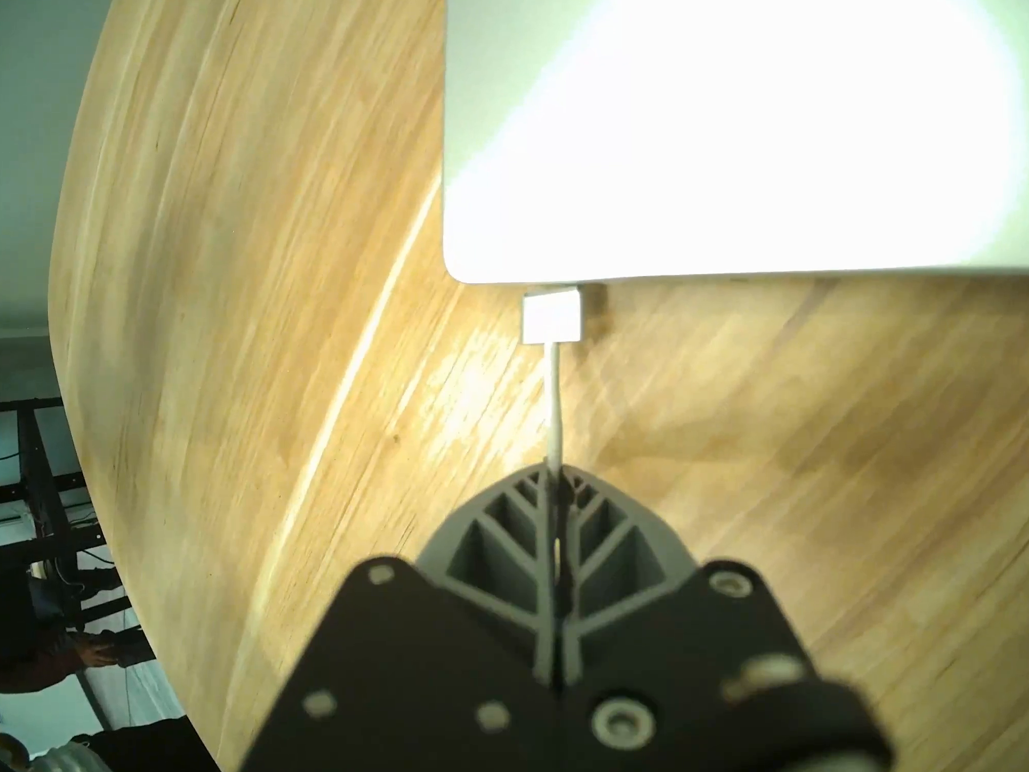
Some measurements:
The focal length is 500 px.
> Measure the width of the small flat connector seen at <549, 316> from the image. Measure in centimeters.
1.5 cm
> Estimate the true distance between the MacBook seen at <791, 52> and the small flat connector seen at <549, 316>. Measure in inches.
3.0 in
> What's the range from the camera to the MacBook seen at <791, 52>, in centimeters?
8.8 cm
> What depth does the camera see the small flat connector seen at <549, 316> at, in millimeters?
122 mm
